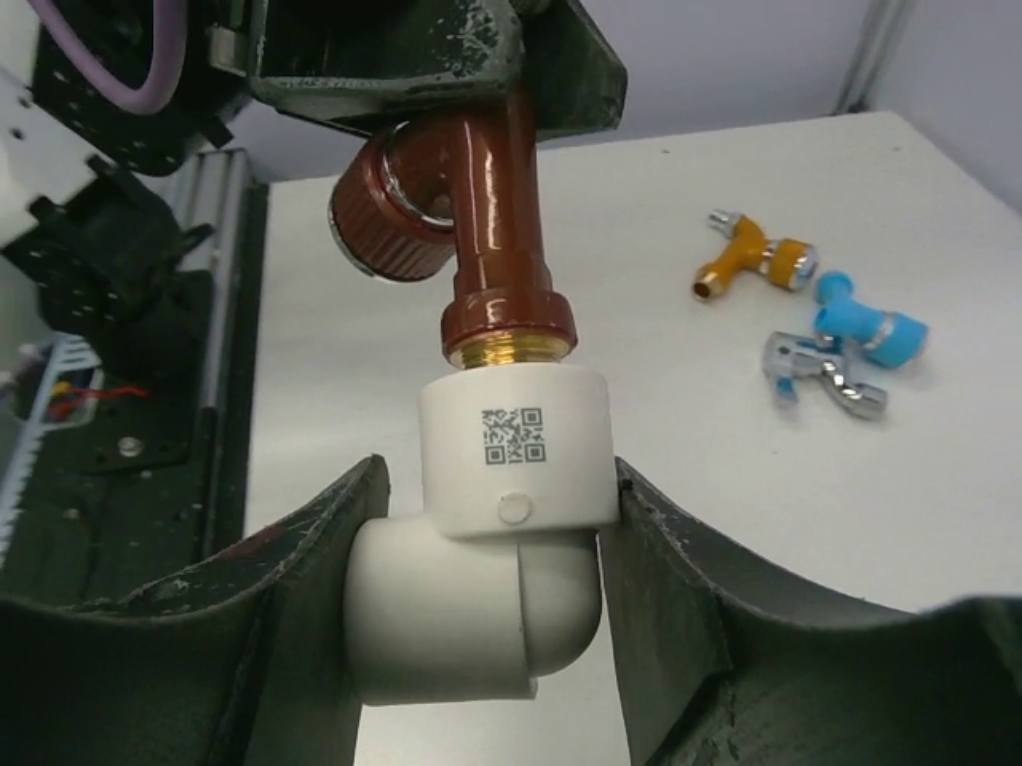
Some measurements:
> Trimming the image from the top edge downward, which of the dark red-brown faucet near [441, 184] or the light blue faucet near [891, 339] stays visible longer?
the light blue faucet
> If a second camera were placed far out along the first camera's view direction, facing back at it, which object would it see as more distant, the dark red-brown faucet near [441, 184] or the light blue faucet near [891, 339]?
the dark red-brown faucet
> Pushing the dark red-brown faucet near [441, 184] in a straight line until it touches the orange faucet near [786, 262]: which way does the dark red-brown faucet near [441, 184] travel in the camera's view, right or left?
right
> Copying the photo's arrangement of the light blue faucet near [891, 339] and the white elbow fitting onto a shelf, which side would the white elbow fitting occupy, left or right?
left
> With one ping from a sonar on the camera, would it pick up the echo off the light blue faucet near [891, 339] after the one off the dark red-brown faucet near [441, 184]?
yes
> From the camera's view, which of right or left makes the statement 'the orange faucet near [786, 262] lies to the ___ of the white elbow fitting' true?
right
